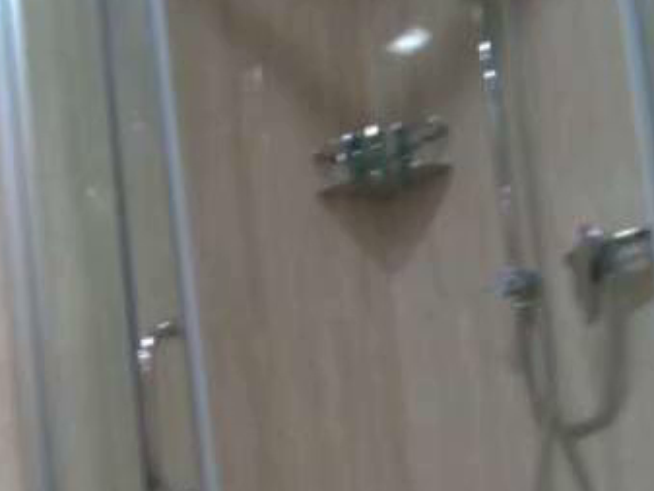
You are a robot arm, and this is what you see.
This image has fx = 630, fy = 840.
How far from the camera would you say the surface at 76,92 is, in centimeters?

about 109.6 centimeters

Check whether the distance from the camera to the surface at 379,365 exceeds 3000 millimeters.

no

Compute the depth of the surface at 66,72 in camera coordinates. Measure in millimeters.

about 1096 millimeters

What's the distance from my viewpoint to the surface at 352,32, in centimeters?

about 155.4 centimeters

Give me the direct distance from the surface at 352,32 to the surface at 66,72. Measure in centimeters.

about 69.4 centimeters

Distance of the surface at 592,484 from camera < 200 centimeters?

yes

